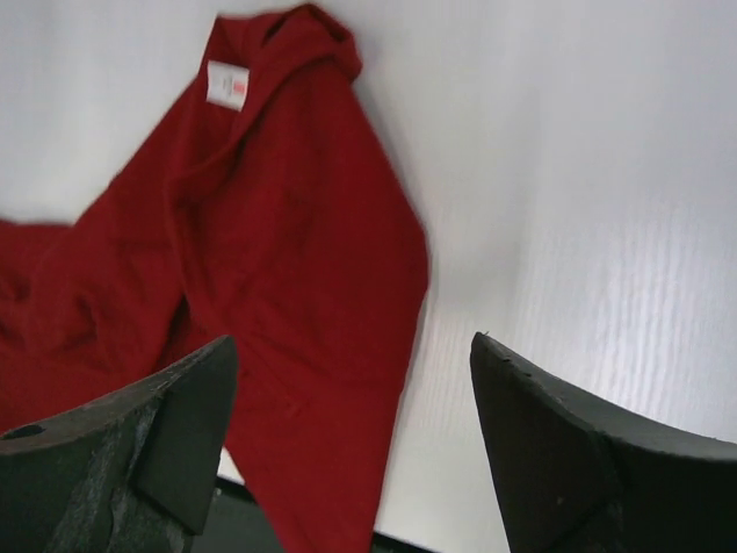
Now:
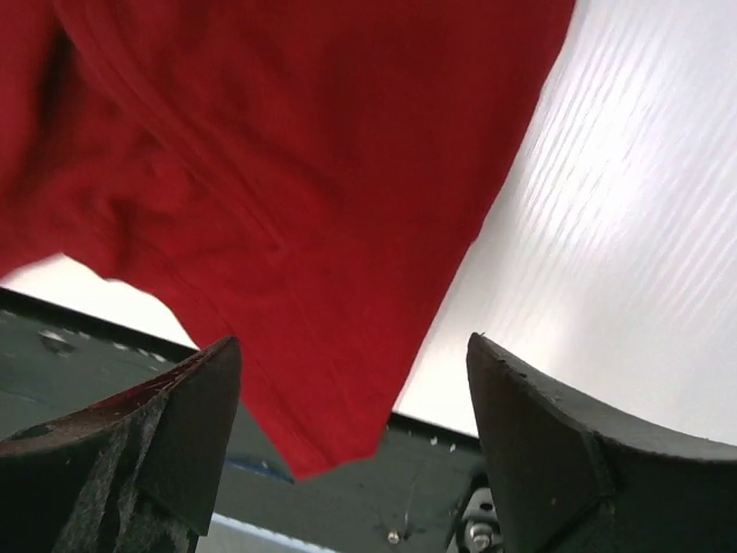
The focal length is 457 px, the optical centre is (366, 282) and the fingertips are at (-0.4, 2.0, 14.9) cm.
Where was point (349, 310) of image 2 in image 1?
[335, 447]
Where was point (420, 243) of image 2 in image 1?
[370, 397]
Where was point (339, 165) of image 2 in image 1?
[319, 354]
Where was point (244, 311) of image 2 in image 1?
[273, 452]
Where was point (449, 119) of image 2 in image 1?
[375, 326]
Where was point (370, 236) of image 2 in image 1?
[342, 395]
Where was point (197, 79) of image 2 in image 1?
[243, 316]
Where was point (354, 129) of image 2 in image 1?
[325, 334]
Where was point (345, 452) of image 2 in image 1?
out of view
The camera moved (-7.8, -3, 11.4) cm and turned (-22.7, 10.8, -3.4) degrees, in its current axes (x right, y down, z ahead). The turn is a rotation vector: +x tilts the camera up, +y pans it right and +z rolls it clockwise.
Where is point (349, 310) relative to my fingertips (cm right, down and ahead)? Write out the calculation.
Match in image 1: (335, 447)
Lens distortion: small
Corrected for the turn = (335, 447) rotated by (22.7, -10.8, 3.4) degrees = (245, 256)
Parallax in x = 245 - 349 = -104 px
Pixels from centre = 245 - 366 = -121 px
Depth = (focal length · move right - pixels from centre · move ahead) / parallax = (457 · (-7.8) - (-121) · 11.4) / (-104) = (-3564.6 - (-1379.4)) / (-104) = -2185.2 / (-104) = 21.0 cm
Right of the camera = (x - centre x) · depth / focal length = (349 - 366) · 21.0 / 457 = -0.8 cm
Down from the camera = (y - centre y) · depth / focal length = (310 - 282) · 21.0 / 457 = 1.3 cm
From the fingertips = (right, down, depth) - fingertips = (-0.8, 1.3, 21.0) - (-0.4, 2.0, 14.9) = (-0.4, -0.7, 6.1) cm
Is that point where the fingertips would close? no
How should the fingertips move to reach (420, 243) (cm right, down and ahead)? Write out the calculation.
Match in image 1: (370, 397)
Lens distortion: small
Corrected for the turn = (370, 397) rotated by (22.7, -10.8, 3.4) degrees = (281, 210)
Parallax in x = 281 - 420 = -139 px
Pixels from centre = 281 - 366 = -85 px
Depth = (focal length · move right - pixels from centre · move ahead) / parallax = (457 · (-7.8) - (-85) · 11.4) / (-139) = (-3564.6 - (-969)) / (-139) = -2595.6 / (-139) = 18.7 cm
Right of the camera = (x - centre x) · depth / focal length = (420 - 366) · 18.7 / 457 = 2.2 cm
Down from the camera = (y - centre y) · depth / focal length = (243 - 282) · 18.7 / 457 = -1.6 cm
From the fingertips = (right, down, depth) - fingertips = (2.2, -1.6, 18.7) - (-0.4, 2.0, 14.9) = (2.6, -3.6, 3.8) cm
Is that point where the fingertips would close? no
